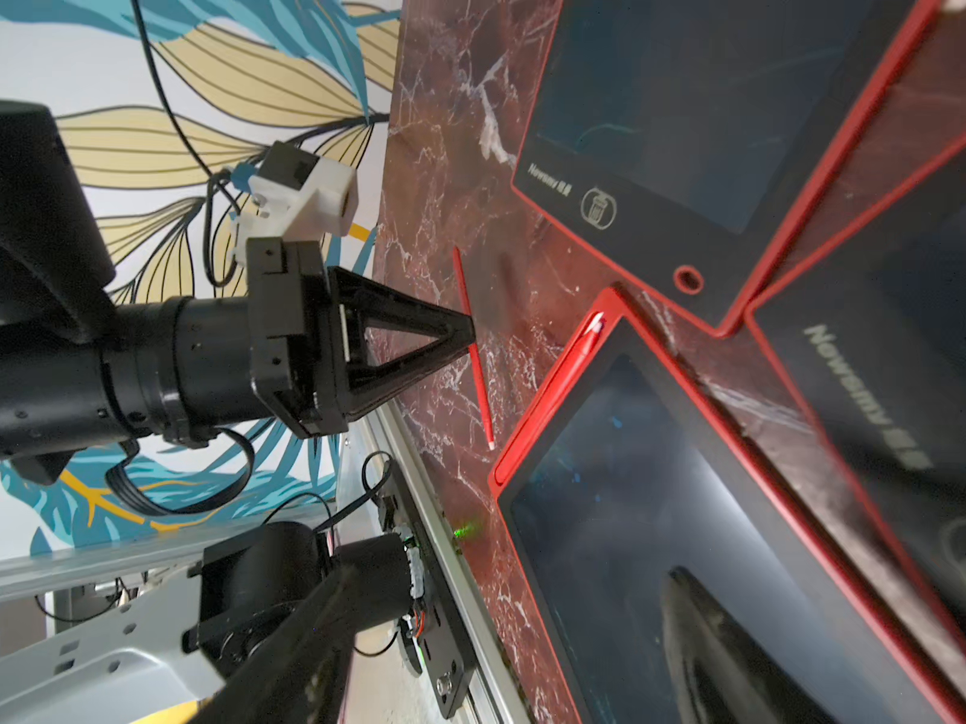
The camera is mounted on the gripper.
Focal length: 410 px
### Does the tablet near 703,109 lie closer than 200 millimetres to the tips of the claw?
yes

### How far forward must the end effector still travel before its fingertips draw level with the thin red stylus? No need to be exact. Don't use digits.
one hundred seventy millimetres

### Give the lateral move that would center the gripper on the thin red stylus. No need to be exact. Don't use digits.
twenty millimetres left

